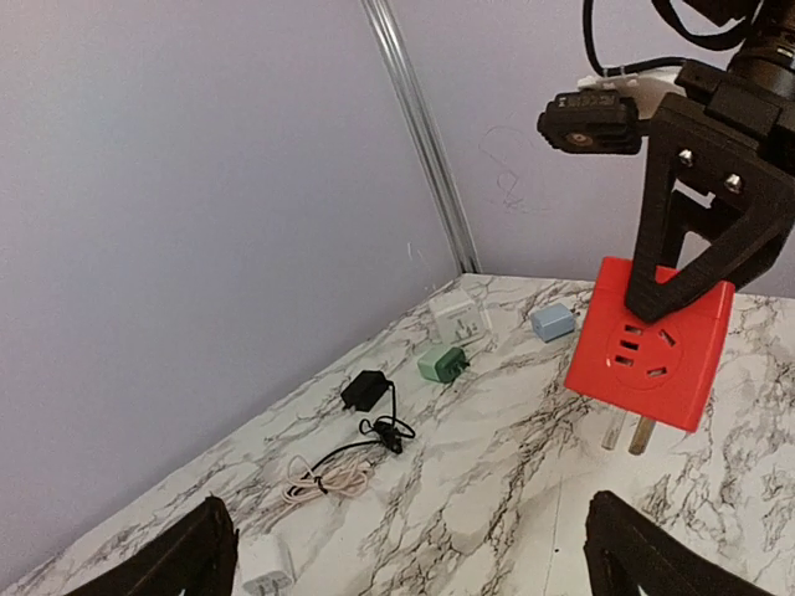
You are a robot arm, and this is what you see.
Q: Making a collage where they overlap and the real depth order is kept, which of the white charger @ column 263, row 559 or the black adapter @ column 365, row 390 goes behind?
A: The black adapter
Q: Of the black adapter and the white charger, is the black adapter the one that isn't nearer the camera?
A: Yes
Q: If someone wants to set a spoon beside the black adapter on the same side as the gripper, which side, right or left, in the camera's view should they use?
A: Right
Q: Which half of the frame is the better place to drop a tool that must not touch the white charger, right or left?
A: Right
Q: For someone behind the camera facing the same way, is the white charger on their right-hand side?
A: No
